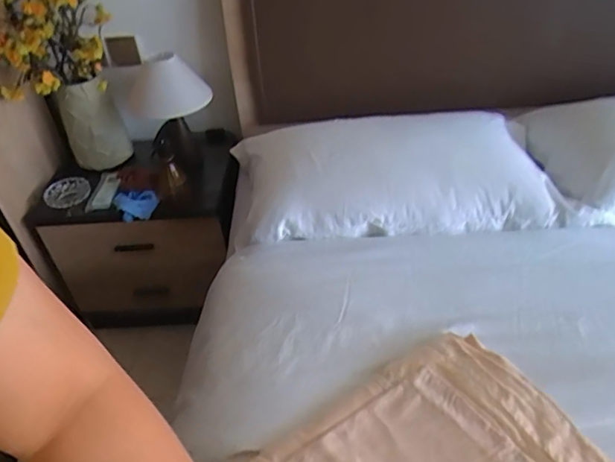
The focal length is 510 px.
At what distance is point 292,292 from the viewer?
1021 mm

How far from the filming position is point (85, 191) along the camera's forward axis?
4.864 ft

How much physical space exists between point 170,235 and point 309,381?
742 mm

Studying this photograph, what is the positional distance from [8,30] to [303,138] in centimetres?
76.0

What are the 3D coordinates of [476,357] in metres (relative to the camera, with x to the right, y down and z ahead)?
(0.271, 0.202, 0.811)

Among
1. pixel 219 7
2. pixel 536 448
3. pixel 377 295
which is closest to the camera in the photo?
pixel 536 448

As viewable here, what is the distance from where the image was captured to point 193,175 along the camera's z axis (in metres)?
1.56

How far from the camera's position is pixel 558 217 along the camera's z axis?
1112mm

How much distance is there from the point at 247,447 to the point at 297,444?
0.09 meters

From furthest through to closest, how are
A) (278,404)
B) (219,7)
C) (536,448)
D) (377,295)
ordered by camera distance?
(219,7), (377,295), (278,404), (536,448)

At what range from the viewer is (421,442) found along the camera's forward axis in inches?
28.45

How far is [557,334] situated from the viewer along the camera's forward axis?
0.89 meters

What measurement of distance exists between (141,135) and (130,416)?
4.505ft

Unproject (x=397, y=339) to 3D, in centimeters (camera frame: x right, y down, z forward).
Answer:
(15.7, 18.9, 88.5)

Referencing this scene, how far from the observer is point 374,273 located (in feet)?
3.41

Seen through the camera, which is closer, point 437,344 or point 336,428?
point 336,428

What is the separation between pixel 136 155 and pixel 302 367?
109.4 centimetres

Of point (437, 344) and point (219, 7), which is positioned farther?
point (219, 7)

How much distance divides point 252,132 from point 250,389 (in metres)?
0.90

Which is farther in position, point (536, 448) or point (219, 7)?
point (219, 7)

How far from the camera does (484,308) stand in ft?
3.14

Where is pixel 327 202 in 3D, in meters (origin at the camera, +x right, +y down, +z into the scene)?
(0.044, -0.062, 1.093)

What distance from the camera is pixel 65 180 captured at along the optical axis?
151.3 cm
